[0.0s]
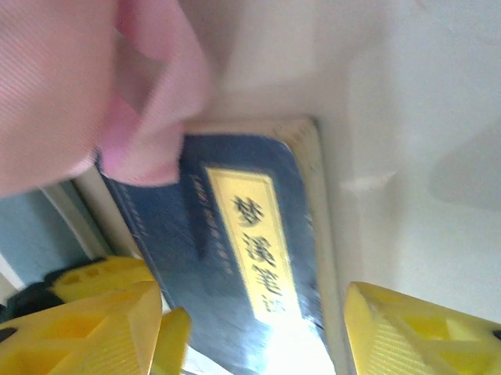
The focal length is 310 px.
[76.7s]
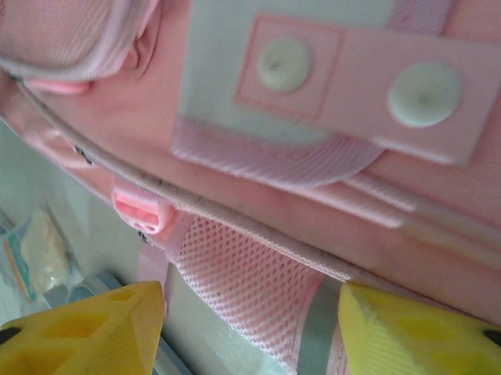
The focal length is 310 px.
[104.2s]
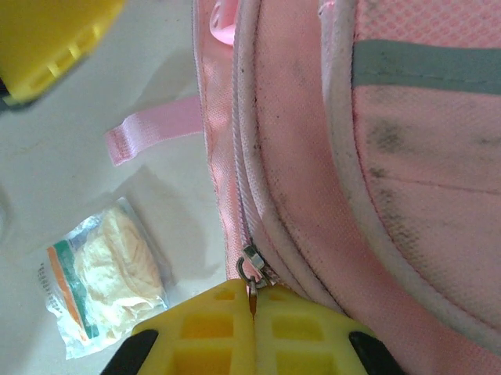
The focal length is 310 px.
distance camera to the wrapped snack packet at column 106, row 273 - 0.23 m
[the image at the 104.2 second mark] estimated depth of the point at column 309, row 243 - 0.08 m
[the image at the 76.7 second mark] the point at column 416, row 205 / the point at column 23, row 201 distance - 0.40 m
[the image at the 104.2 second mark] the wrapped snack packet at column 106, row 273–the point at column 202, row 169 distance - 0.11 m
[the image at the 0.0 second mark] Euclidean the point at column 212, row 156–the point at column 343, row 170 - 0.05 m
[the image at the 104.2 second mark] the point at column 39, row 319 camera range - 0.26 m
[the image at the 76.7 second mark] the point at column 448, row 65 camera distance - 0.07 m
